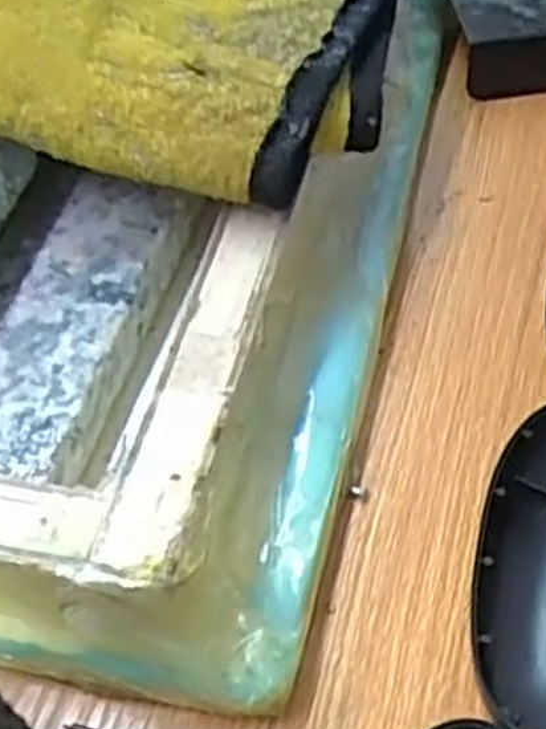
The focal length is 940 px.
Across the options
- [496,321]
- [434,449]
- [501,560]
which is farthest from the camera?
[496,321]

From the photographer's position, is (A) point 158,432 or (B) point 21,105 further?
(B) point 21,105

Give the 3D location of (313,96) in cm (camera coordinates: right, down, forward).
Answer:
(1.1, -6.4, 24.1)

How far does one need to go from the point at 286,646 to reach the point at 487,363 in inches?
4.09

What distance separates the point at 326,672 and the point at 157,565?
0.052 m

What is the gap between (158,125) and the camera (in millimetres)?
236

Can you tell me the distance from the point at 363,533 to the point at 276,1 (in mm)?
144

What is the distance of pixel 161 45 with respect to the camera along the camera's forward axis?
0.829 ft

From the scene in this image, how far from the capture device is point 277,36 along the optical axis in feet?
0.848

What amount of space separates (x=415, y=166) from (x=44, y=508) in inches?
6.44

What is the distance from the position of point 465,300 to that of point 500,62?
0.321ft

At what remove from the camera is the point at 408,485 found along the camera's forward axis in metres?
0.236

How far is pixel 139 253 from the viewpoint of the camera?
0.256 metres

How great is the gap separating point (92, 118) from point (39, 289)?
0.044m

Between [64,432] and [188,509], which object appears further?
[64,432]

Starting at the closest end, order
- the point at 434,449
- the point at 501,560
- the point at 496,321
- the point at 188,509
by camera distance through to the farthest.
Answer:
the point at 188,509 < the point at 501,560 < the point at 434,449 < the point at 496,321

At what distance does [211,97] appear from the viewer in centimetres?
23.8

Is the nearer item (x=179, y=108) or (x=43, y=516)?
(x=43, y=516)

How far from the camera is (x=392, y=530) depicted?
22.8cm

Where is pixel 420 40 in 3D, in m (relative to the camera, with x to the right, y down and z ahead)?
(0.050, -0.106, 0.328)

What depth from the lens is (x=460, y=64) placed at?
326 millimetres

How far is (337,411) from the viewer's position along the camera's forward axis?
0.776ft

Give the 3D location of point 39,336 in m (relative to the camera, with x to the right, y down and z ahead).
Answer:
(-0.057, -0.006, 0.240)
